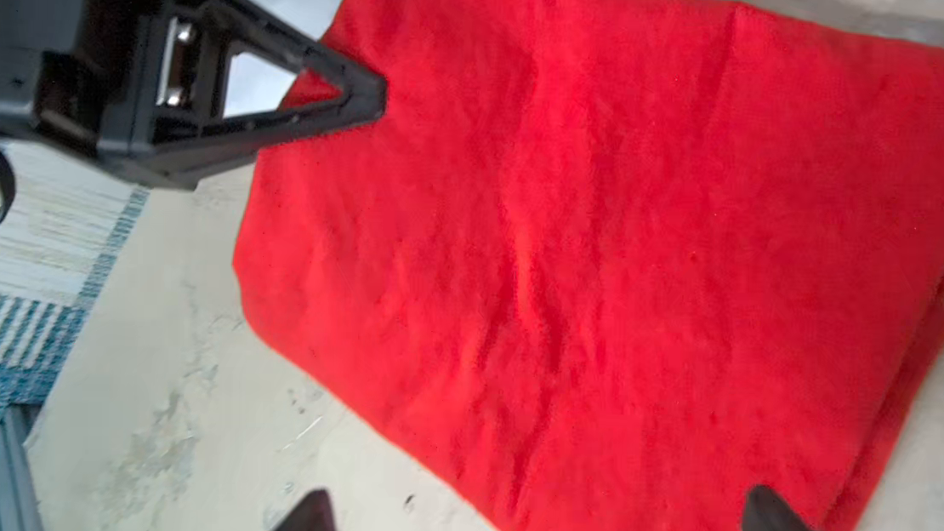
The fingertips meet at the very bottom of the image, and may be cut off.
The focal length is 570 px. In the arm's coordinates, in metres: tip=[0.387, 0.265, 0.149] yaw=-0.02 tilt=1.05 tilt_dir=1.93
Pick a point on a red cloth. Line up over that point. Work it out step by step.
Red cloth: at (616, 272)
Going straight down, the gripper lands at: (741, 515)
Gap right in the image ~ -0.028 m
Gap up in the image ~ 0.077 m
Image right, in the arm's axes = (cos(yaw), sin(yaw)) = (cos(-0.02), sin(-0.02)) = (1.000, -0.020)
Image up, in the arm's axes = (-sin(yaw), cos(yaw)) = (0.020, 1.000)
Move = gap right * image right + gap up * image up = -0.028 * (1.000, -0.020) + 0.077 * (0.020, 1.000) = (-0.026, 0.078) m
New position = tip + move = (0.387, 0.265) + (-0.026, 0.078) = (0.361, 0.343) m
Length of the move = sqrt((-0.026)**2 + 0.078**2) = 0.082 m
Lined up to begin with (within 0.02 m)? 0.082 >= 0.02, so no
